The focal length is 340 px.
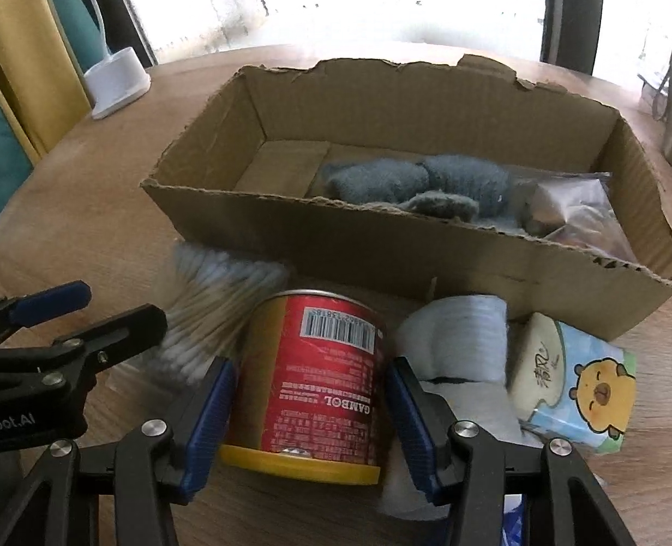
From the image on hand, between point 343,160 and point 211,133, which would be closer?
point 211,133

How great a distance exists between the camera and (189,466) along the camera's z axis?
0.211 ft

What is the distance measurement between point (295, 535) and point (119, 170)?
33.9 centimetres

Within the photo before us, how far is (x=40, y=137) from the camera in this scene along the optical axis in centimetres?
33.6

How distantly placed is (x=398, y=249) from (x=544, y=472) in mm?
91

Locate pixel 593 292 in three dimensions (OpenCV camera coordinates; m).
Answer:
(0.102, 0.007, 0.104)

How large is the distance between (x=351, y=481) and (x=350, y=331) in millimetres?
48

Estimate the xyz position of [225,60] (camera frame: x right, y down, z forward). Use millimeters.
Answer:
(-159, -321, 411)

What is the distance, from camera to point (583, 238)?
0.117m

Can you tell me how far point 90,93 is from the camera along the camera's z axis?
1.252ft

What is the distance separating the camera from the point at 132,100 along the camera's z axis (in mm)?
385

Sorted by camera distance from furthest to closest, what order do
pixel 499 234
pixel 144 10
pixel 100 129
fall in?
pixel 144 10
pixel 100 129
pixel 499 234

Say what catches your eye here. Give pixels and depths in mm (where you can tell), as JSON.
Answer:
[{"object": "clear packet", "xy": [581, 213]}, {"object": "grey cloth", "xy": [423, 180], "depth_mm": 154}, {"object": "red can", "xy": [319, 382], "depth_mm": 96}, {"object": "cartoon bear", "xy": [581, 382], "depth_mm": 106}, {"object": "cardboard box", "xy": [423, 256], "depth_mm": 124}, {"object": "cotton swabs", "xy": [210, 311], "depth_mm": 146}]

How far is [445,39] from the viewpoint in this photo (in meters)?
0.405

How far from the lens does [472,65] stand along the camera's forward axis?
0.513 ft

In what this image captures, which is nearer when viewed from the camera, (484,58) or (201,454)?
(201,454)

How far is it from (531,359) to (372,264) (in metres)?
0.079

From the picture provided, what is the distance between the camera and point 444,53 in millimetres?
341
